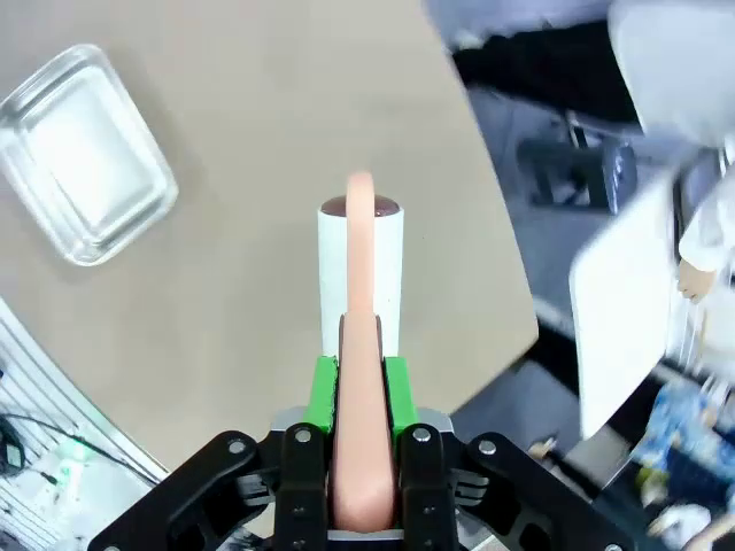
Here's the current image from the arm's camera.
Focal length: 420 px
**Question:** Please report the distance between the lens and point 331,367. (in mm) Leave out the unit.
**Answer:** 142

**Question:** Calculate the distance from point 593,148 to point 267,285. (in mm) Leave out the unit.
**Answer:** 1391

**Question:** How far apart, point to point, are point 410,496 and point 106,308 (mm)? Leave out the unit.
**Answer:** 416

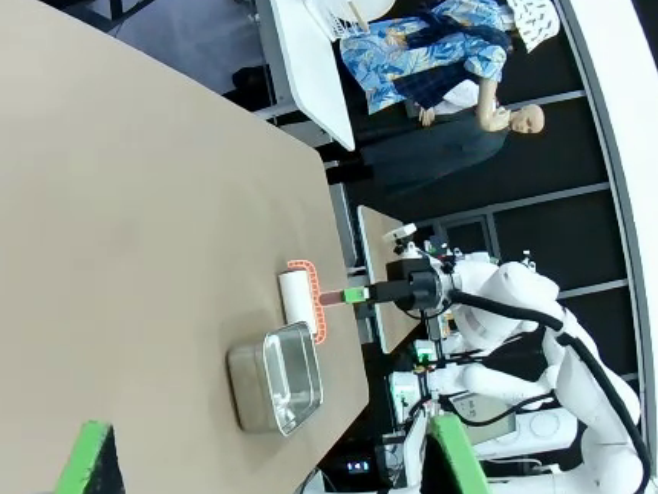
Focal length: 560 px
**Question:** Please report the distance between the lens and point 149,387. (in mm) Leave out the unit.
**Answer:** 486

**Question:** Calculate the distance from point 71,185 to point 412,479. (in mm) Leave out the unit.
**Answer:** 2031

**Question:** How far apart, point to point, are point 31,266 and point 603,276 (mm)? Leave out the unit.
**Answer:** 4148

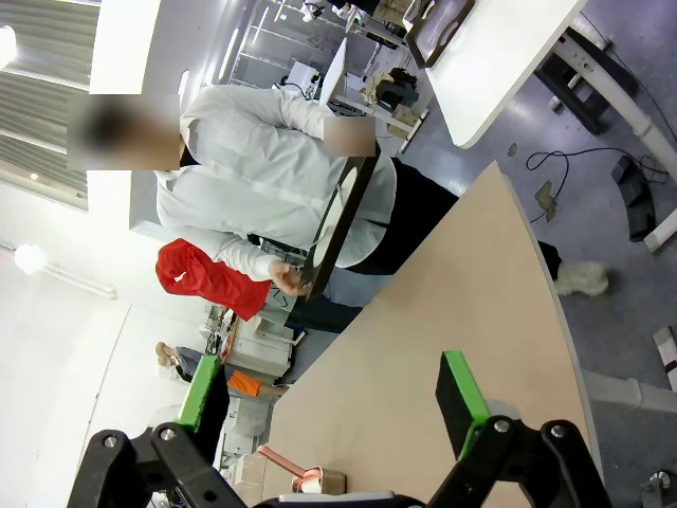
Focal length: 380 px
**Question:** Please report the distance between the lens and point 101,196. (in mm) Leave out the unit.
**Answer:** 4075

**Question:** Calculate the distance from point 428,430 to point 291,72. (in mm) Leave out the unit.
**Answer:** 5058

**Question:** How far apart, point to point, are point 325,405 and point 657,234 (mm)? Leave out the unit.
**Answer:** 1145

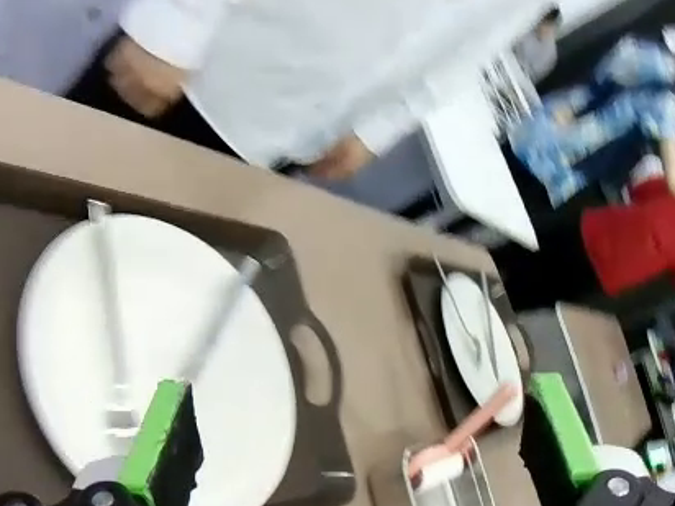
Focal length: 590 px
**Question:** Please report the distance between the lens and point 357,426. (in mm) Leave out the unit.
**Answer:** 636

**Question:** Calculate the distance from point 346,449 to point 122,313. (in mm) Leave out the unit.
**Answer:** 283

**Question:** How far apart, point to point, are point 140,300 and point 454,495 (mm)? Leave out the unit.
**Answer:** 481

